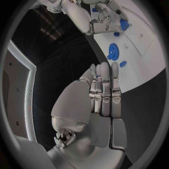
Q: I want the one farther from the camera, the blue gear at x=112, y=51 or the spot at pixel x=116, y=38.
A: the blue gear at x=112, y=51
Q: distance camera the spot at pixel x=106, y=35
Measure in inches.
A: 6.6in
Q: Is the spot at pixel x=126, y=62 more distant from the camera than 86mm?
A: yes
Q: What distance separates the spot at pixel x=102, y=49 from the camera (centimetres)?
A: 26.9cm
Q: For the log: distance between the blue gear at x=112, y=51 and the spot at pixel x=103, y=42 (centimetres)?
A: 10.0cm
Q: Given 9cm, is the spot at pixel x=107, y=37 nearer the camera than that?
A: no
